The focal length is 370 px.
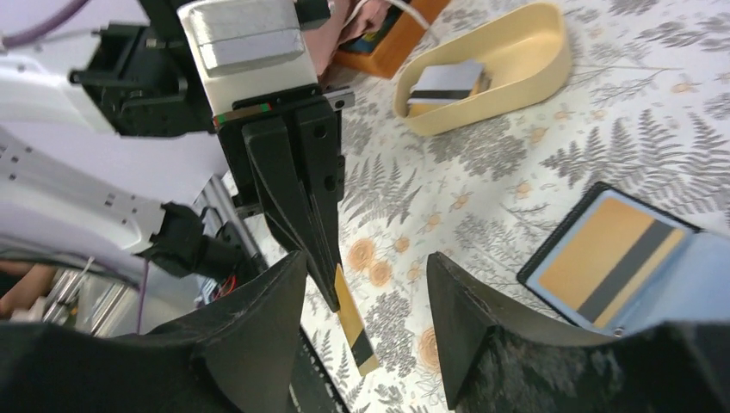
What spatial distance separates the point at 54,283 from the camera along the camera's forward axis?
1.180 metres

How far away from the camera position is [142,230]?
460 millimetres

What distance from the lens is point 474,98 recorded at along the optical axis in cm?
36.7

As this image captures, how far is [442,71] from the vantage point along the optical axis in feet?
1.418

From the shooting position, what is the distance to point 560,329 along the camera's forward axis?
0.233 feet

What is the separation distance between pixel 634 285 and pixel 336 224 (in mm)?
205

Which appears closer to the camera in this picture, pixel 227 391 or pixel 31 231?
pixel 227 391

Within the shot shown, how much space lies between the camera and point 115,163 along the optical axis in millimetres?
715

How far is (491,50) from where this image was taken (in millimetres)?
421

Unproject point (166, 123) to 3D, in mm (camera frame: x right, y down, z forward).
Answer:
(-146, -63, 267)

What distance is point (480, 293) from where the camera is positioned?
0.313 feet

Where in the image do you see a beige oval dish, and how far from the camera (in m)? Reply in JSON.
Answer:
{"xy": [551, 64], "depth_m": 0.330}

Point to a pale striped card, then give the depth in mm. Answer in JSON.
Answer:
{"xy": [442, 82], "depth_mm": 426}

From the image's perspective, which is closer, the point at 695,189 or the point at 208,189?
the point at 695,189

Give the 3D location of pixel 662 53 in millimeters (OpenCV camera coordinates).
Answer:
(249, -133, 312)

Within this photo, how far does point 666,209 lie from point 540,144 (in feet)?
0.386

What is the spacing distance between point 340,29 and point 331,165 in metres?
0.351

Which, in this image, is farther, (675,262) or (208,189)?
(208,189)

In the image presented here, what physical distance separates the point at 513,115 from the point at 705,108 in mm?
149
